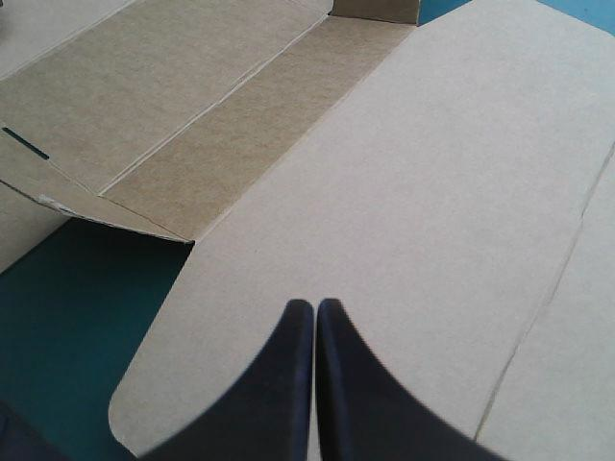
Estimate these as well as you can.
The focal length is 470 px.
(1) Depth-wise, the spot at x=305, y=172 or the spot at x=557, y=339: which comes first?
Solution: the spot at x=557, y=339
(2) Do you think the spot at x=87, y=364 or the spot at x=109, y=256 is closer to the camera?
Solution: the spot at x=87, y=364
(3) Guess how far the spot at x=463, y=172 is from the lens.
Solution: roughly 34.0 cm
